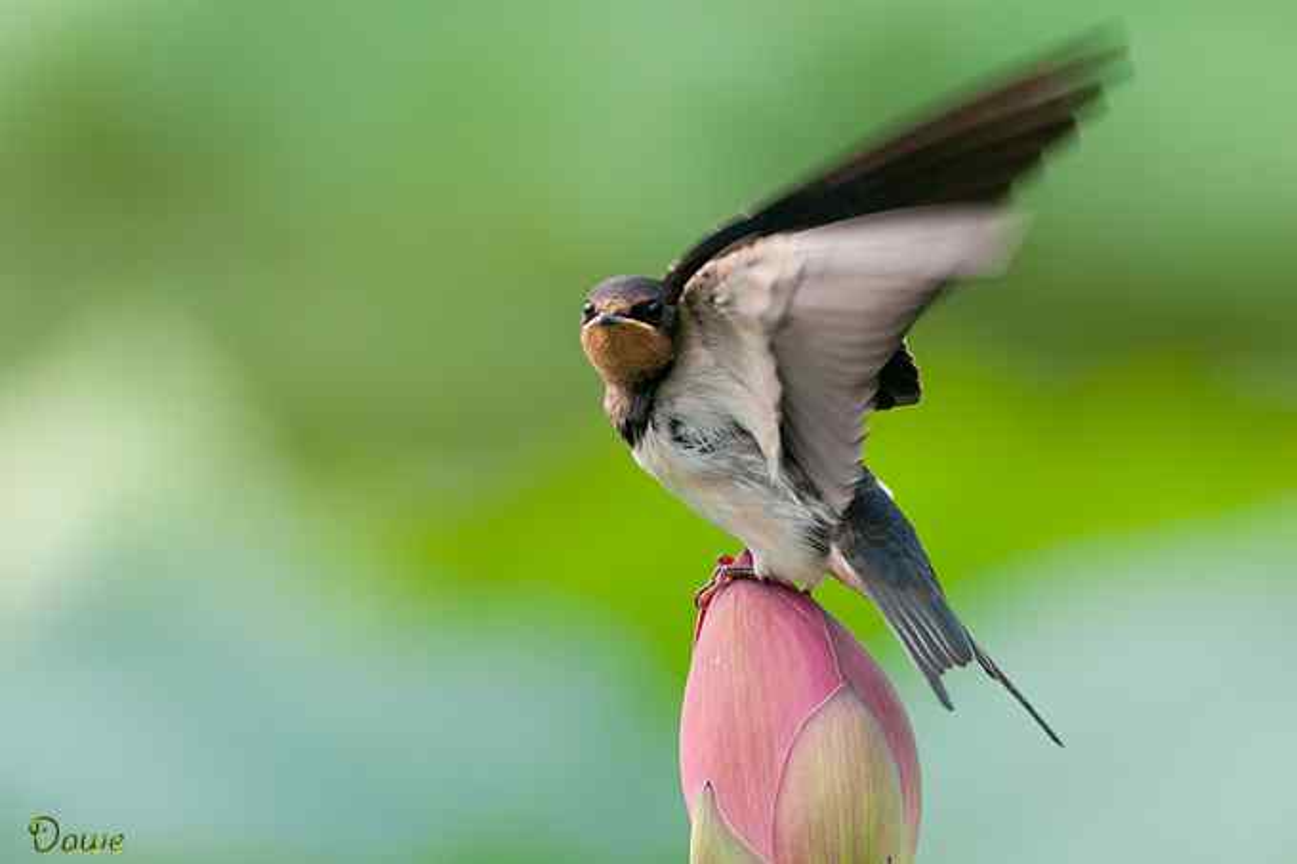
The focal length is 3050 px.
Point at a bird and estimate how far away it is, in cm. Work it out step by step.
Pixel: (832, 344)
Endpoints: (700, 596), (1078, 41)
Apparent size = sqrt((1078 - 700)**2 + (596 - 41)**2) = 671 px
True size ~ 13.0 cm
Distance from the camera = focal length * true size / apparent size = 3050 * 13.0 / 671 = 59.1 cm
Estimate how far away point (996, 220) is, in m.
0.537
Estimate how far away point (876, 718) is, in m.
0.570
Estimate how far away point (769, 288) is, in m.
0.569
